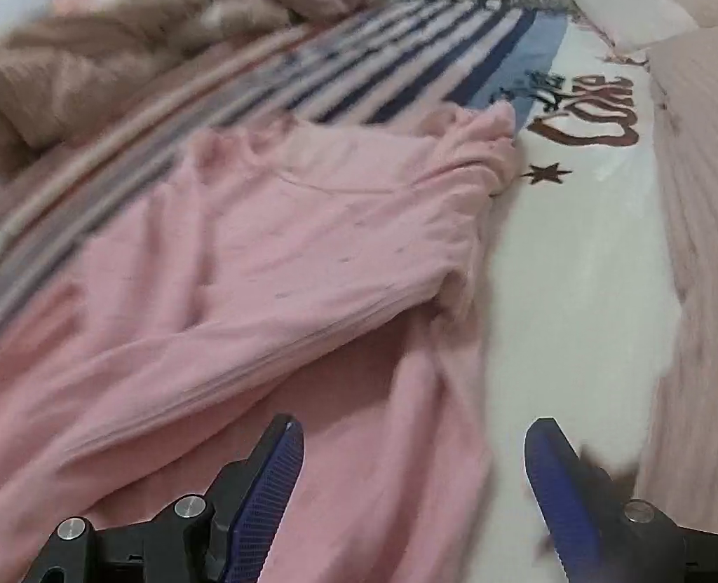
<question>Estimate how far from the lens point column 379, row 546 is.</question>
<answer>Point column 379, row 546 sits about 5.0 inches away.</answer>
<question>What is the depth value of point column 376, row 494?</question>
<answer>5.6 inches.</answer>
<question>Determine whether point column 179, row 80 is positioned at a distance of less than 48 inches from the camera. Return a boolean.</question>
<answer>true</answer>
<question>What's the spatial distance between point column 230, row 96 and point column 179, row 80?</question>
<answer>About 10.8 inches apart.</answer>
